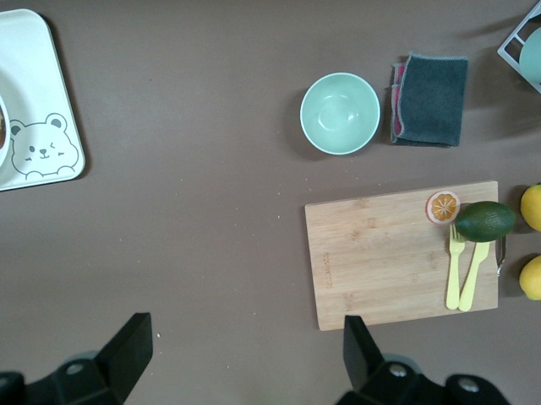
1. Is it the spot at <91, 24> or the spot at <126, 288> that's closer to the camera? Tell me briefly.
The spot at <91, 24> is the nearer one.
2. If I'm looking through this camera, how far away is the spot at <192, 324>? Measure in centimetres. Round it. Tell me briefly.
It's 61 cm away.
3. How distant is the spot at <107, 17> from the spot at <91, 24>? Measure in centimetres. Round it. Tell me briefly.
About 3 cm.
4. How far away does the spot at <137, 50> sit from the point where this was shot? Measure in centimetres. Round it. Tell me briefly.
About 52 cm.
